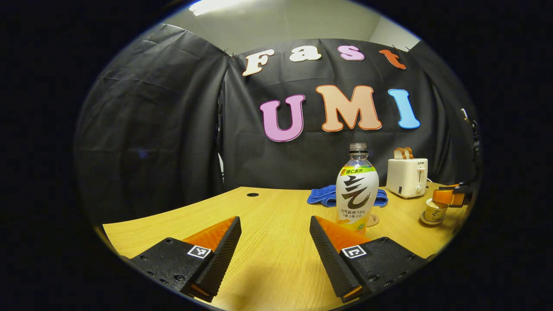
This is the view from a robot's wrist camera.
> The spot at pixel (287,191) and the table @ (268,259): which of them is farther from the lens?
the spot at pixel (287,191)
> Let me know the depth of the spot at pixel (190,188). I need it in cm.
64.0 centimeters
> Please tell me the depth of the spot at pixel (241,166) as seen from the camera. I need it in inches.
32.9 inches
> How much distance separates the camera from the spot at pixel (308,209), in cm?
42.6 centimeters
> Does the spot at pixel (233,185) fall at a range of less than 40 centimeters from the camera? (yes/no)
no
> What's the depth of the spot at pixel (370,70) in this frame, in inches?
23.1 inches
